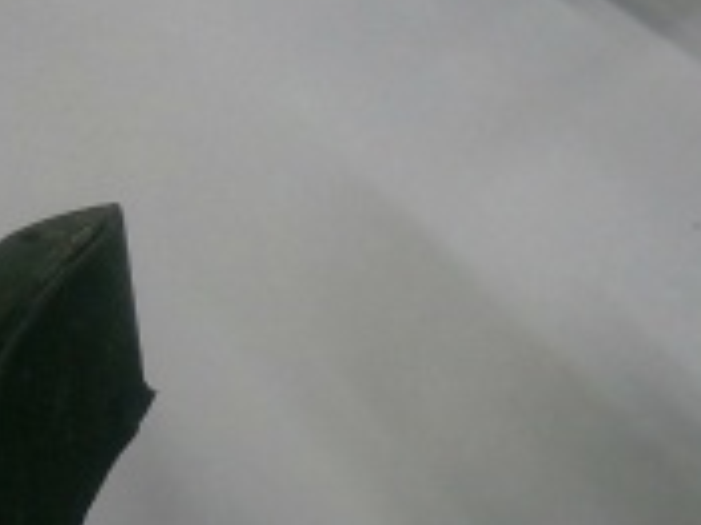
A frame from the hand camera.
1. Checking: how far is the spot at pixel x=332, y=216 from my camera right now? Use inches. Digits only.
6.1
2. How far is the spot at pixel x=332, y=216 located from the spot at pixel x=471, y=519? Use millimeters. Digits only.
57
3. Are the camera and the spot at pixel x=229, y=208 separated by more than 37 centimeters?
Nope
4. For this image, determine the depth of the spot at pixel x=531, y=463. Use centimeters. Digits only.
13.0
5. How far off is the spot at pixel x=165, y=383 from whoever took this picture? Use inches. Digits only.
5.8
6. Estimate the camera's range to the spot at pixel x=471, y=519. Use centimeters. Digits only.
12.8
